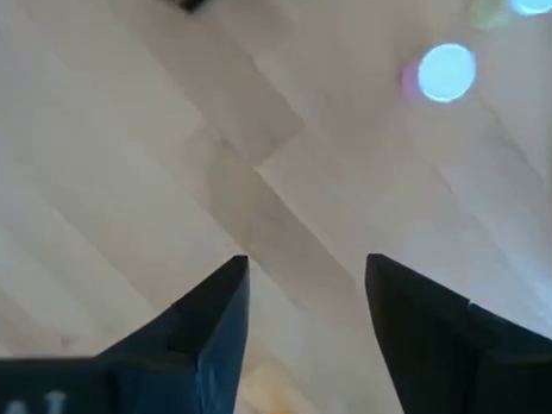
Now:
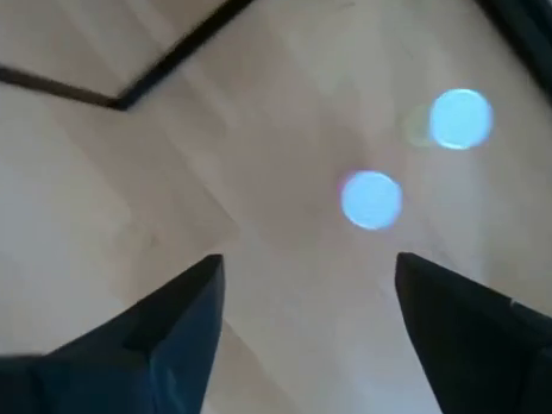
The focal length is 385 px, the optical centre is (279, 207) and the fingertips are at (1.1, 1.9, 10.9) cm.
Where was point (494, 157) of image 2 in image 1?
out of view
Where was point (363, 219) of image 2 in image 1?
[436, 92]
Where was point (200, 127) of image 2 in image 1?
[263, 25]
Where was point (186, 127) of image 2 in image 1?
[250, 26]
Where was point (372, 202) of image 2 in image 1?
[446, 75]
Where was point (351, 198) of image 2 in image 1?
[425, 72]
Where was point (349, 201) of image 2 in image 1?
[423, 76]
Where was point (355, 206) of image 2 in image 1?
[428, 81]
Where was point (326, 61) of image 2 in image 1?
out of view
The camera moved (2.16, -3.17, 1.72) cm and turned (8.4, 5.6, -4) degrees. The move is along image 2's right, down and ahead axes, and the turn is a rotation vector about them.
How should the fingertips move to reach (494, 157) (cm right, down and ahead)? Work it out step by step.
Match in image 1: out of view, so can't triangulate
Depth ≈ 24.0 cm
Right of the camera ≈ 13.6 cm
Down from the camera ≈ -3.1 cm
Offset = (right, down, depth) − fingertips = (13.6, -3.1, 24.0) − (1.1, 1.9, 10.9) = (12.5, -5.0, 13.1) cm
If I closed now, would that point be between the fingertips? no
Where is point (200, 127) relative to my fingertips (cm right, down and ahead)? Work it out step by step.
Match in image 1: (263, 25)
Lens distortion: small
Without the rotation = (263, 25) rotated by (-8.4, -5.6, 4) degrees = (237, 87)
Shift in y = 87 − 127 = -40 px
Pixels from centre = 87 − 207 = -120 px
Depth = (focal length × move down − pixels from centre × move ahead) / shift = (385 × (-3.17) − (-120) × 1.72) / (-40) = (-1220.45 − (-206.4)) / (-40) = -1014.05 / (-40) = 25.4 cm
Right of the camera = (x − centre x) × depth / focal length = (200 − 279) × 25.4 / 385 = -5.2 cm
Down from the camera = (y − centre y) × depth / focal length = (127 − 207) × 25.4 / 385 = -5.3 cm
Offset = (right, down, depth) − fingertips = (-5.2, -5.3, 25.4) − (1.1, 1.9, 10.9) = (-6.3, -7.2, 14.5) cm
If I closed now, would that point be between the fingertips? no
